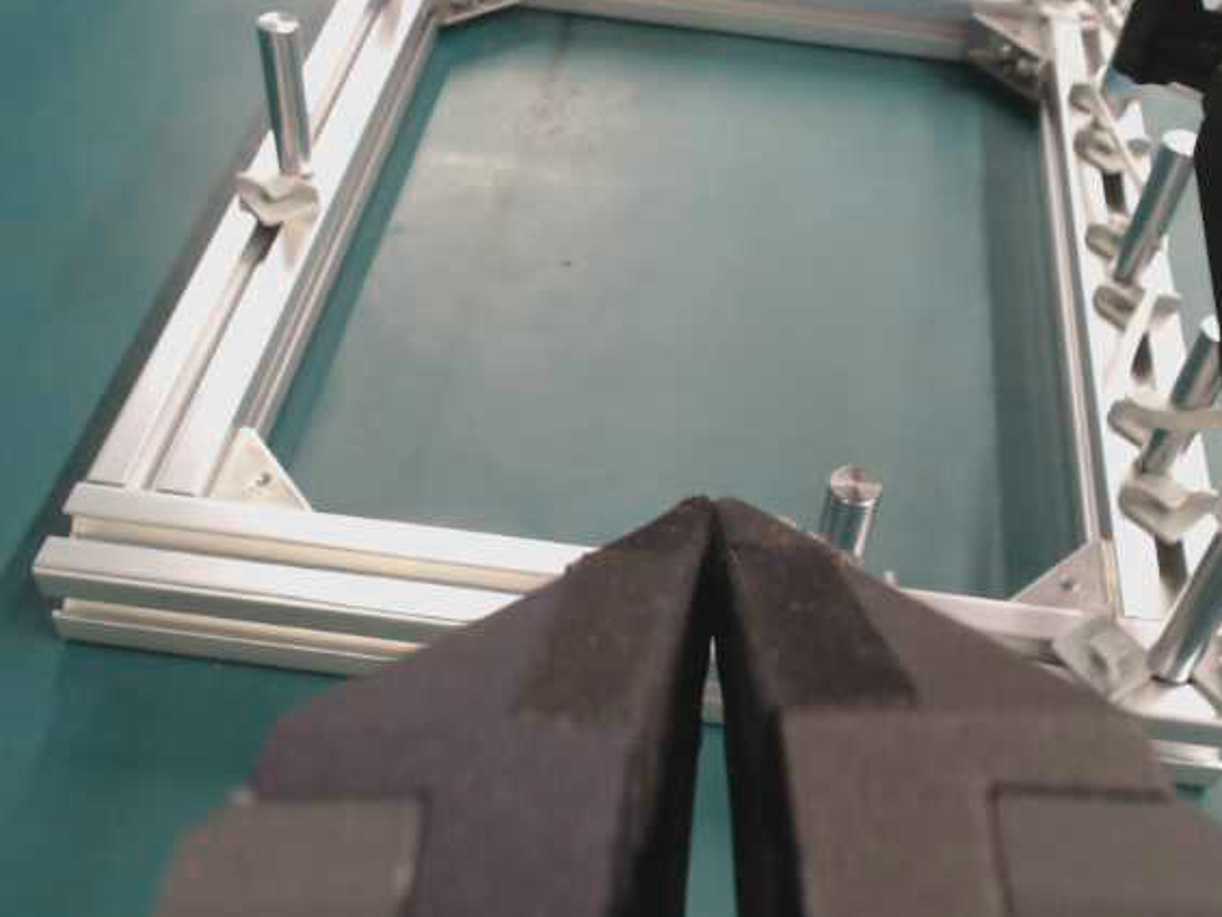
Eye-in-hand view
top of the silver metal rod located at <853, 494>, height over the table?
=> It reaches 3.2 inches.
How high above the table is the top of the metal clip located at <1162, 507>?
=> It reaches 1.4 inches.
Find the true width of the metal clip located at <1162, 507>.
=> I'd estimate 0.9 inches.
